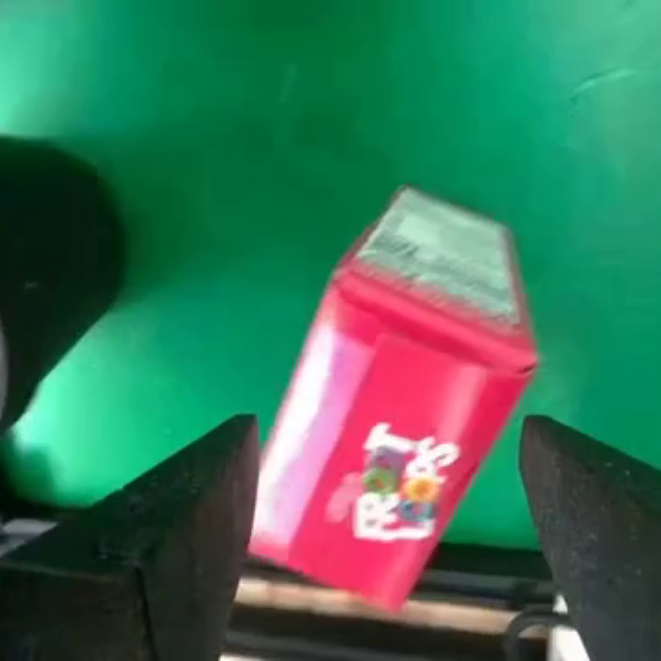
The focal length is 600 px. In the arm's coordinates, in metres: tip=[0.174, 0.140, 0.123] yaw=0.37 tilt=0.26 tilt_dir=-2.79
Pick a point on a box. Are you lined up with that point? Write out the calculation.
Box: at (377, 481)
Where the gripper would land: (395, 431)
Gap right in the picture ≈ -0.003 m
Gap up in the picture ≈ -0.012 m
Picture right, in the arm's axes = (cos(yaw), sin(yaw)) = (cos(0.37), sin(0.37)) = (0.932, 0.362)
Picture up, in the arm's axes = (-sin(yaw), cos(yaw)) = (-0.362, 0.932)
Move = gap right * picture right + gap up * picture up = -0.003 * (0.932, 0.362) + (-0.012) * (-0.362, 0.932) = (0.002, -0.012) m
New position = tip + move = (0.174, 0.140) + (0.002, -0.012) = (0.176, 0.128) m
Length of the move = sqrt(0.002^2 + (-0.012)^2) = 0.012 m
Lined up (within 0.02 m)? 0.012 < 0.02, so yes
